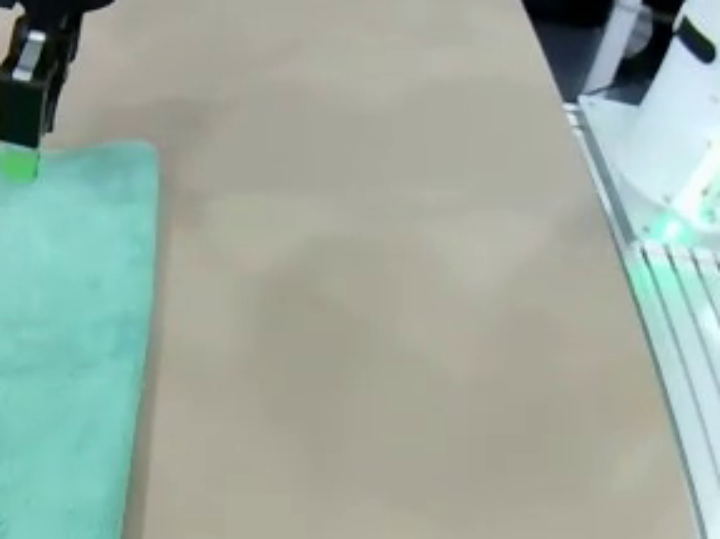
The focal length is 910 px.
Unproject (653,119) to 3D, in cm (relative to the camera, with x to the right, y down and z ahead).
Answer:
(29.9, -15.8, 89.1)

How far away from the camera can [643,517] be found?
0.471m

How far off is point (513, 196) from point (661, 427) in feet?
0.669

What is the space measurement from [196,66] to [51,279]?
255mm

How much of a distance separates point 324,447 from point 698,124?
0.577 metres

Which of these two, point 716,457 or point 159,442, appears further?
point 716,457

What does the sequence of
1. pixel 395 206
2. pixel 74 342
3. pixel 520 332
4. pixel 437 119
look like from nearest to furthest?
pixel 74 342, pixel 520 332, pixel 395 206, pixel 437 119

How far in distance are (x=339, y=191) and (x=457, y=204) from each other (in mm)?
82

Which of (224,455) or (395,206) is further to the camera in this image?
(395,206)

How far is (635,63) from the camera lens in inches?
97.55

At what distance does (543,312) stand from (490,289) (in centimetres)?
3.6

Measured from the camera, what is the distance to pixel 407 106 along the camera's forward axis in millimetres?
702

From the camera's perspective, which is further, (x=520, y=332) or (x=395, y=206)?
(x=395, y=206)

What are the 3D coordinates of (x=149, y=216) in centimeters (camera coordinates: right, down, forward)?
(-12.9, -3.4, 55.4)

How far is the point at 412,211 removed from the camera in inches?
24.11

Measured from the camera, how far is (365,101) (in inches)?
27.40

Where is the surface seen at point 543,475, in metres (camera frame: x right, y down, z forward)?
(0.100, 0.108, 0.477)

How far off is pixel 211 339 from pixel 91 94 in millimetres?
251

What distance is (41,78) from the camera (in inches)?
18.29

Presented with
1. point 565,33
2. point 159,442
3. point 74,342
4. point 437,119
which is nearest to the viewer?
point 159,442

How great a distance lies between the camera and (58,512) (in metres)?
0.401

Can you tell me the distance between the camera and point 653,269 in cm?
84.9

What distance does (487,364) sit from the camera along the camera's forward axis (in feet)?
1.727
